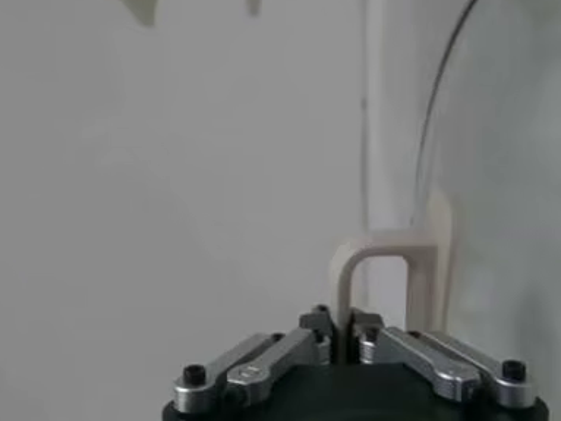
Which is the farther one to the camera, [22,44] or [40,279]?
[40,279]

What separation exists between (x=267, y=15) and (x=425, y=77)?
0.27m

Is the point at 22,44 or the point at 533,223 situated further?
the point at 22,44

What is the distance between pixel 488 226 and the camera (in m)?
0.26

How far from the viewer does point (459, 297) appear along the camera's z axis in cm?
30.8

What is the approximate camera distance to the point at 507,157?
23.6cm

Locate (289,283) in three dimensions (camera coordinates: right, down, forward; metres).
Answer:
(0.012, 0.093, 0.613)

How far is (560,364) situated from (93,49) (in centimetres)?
55.2

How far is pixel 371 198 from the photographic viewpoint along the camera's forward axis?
1.861ft

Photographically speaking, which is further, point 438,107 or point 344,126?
point 344,126

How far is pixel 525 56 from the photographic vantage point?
21.6 cm

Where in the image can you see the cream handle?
(396, 269)

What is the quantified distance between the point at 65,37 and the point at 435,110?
0.44 m

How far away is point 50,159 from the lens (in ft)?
1.90

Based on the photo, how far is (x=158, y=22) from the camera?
558 millimetres

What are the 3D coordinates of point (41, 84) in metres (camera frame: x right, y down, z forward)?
(-0.272, -0.144, 0.566)

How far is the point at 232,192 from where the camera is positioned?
592mm

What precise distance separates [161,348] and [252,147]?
0.28 meters
